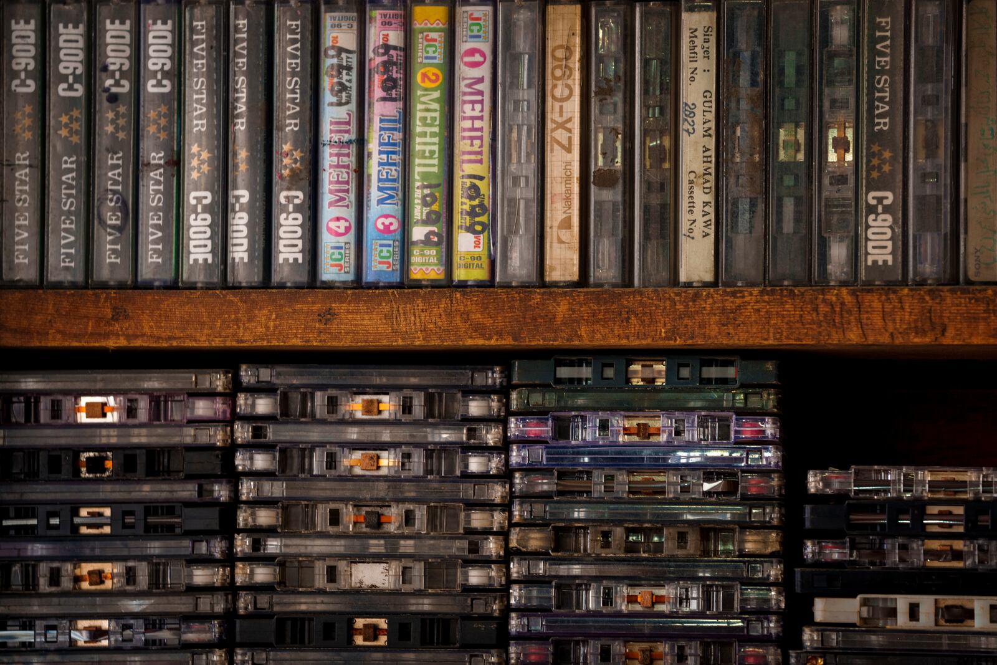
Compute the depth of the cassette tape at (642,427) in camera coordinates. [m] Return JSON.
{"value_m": 0.667}
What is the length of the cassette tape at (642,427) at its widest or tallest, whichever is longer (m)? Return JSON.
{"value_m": 0.099}
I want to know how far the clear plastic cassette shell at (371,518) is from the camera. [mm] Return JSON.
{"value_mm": 675}
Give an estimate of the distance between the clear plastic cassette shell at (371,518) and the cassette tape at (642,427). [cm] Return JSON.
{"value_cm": 10.6}
